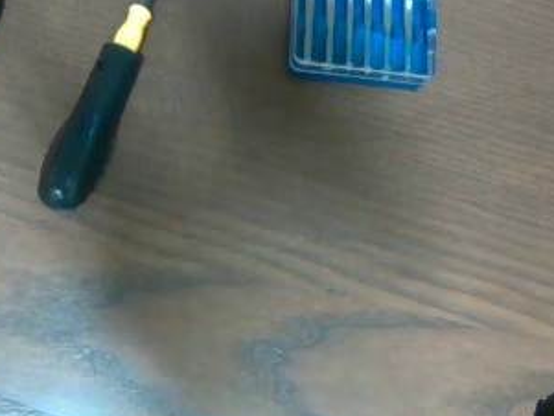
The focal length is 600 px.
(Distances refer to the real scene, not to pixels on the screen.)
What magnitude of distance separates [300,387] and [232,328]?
40 mm

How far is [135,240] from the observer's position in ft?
0.86

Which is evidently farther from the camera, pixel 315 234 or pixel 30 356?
pixel 315 234

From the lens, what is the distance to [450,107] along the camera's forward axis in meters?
0.30

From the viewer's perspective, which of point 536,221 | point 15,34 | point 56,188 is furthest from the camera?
point 536,221

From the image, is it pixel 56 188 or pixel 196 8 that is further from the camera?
pixel 196 8

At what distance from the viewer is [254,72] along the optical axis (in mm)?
286

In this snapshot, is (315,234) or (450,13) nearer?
(315,234)

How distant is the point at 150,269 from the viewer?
261 mm

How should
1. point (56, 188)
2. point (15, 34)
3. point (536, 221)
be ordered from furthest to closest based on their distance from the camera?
1. point (536, 221)
2. point (15, 34)
3. point (56, 188)

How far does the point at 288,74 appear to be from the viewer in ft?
0.95

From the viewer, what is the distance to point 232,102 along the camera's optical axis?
282mm

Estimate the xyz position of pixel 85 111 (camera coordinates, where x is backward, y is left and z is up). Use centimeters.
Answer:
(-25.4, 8.3, 4.2)

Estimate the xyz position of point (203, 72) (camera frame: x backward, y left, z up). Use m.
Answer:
(-0.281, 0.035, 0.064)

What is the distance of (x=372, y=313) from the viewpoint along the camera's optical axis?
277mm

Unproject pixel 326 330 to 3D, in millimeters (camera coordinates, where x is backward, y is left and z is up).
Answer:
(-271, -22, -55)

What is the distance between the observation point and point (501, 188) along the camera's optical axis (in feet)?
0.99

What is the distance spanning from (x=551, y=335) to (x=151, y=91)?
22.3 cm

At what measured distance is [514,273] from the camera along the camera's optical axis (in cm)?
29.4

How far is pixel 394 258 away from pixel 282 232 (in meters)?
0.06

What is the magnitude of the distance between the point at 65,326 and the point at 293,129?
136mm

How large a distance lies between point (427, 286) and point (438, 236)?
2.5 cm

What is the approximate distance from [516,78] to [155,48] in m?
0.18
